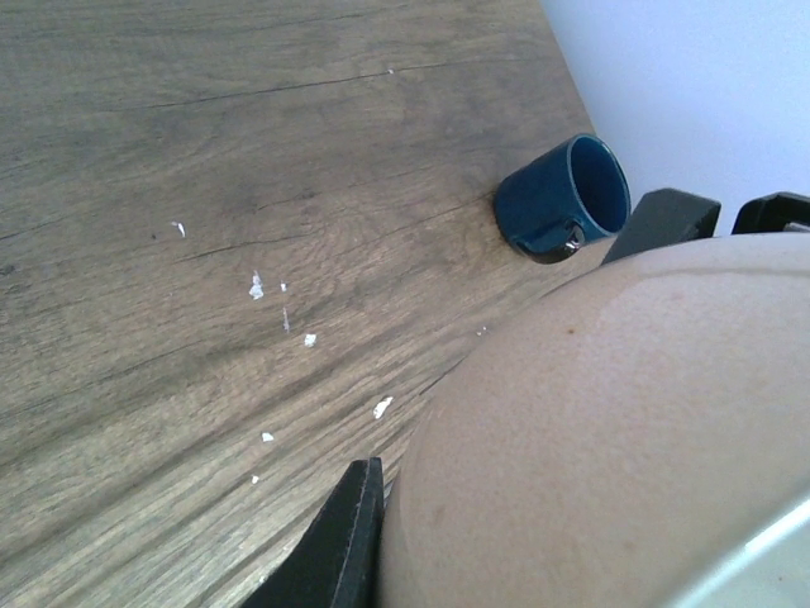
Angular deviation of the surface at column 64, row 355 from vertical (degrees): 90°
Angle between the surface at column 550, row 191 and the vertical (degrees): 3°
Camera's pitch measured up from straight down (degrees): 40°
